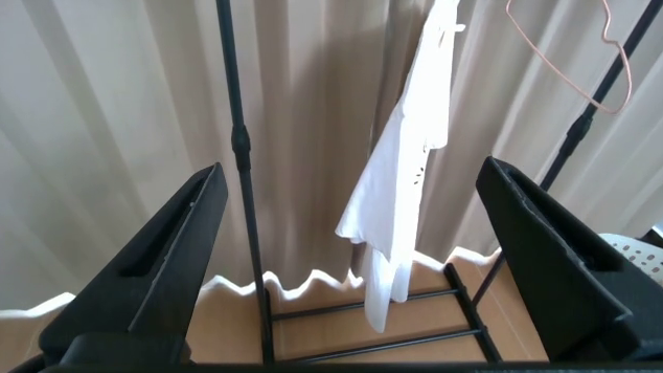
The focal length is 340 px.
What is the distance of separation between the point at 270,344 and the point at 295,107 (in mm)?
792

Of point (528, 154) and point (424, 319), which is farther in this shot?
point (424, 319)

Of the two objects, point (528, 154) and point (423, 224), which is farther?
point (423, 224)

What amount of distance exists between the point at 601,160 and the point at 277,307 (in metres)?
1.25

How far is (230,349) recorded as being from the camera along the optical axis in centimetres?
115.7

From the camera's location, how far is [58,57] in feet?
2.15

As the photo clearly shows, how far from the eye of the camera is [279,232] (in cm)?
112.1

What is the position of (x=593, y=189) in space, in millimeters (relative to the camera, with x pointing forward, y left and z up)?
(1281, -980, -10)

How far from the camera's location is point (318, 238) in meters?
1.21

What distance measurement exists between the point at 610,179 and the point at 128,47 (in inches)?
61.60

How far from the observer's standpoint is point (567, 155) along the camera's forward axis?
30.87 inches

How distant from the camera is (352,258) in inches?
50.15

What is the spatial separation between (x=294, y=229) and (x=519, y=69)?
0.78 meters

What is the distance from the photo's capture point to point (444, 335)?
3.968ft

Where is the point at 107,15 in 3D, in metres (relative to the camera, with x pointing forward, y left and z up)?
(0.626, 0.415, 0.317)

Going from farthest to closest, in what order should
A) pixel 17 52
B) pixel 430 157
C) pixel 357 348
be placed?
pixel 357 348 → pixel 430 157 → pixel 17 52

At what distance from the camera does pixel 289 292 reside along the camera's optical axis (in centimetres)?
132.2

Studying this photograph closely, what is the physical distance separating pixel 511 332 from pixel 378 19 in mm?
1165

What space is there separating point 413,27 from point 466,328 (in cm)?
104.7

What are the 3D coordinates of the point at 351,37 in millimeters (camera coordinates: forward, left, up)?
(735, -44, 320)

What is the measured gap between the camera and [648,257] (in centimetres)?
116.2

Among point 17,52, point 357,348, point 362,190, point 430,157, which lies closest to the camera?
point 362,190

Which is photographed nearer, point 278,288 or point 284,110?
point 284,110
